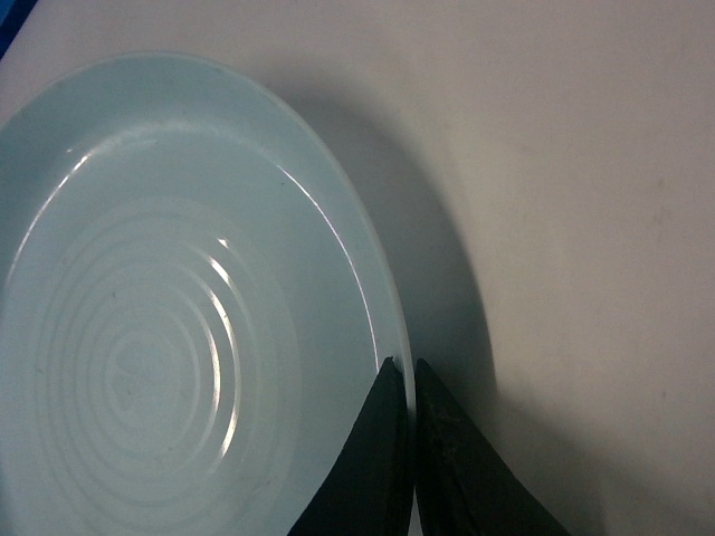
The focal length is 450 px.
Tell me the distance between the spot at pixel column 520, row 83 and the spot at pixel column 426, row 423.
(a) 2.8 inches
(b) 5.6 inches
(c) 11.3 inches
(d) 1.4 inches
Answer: (a) 2.8 inches
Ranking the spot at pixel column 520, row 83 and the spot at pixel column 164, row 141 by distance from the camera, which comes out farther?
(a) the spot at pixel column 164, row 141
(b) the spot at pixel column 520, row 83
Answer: (a) the spot at pixel column 164, row 141
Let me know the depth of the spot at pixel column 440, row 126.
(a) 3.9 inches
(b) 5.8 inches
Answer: (a) 3.9 inches
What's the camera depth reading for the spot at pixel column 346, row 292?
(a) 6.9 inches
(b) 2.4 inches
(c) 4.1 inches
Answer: (c) 4.1 inches
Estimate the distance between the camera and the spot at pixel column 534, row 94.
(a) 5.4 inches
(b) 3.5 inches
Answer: (b) 3.5 inches
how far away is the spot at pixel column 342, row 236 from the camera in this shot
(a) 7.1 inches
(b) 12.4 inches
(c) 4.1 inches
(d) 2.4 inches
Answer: (c) 4.1 inches
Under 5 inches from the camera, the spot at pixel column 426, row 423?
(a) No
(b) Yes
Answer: (b) Yes
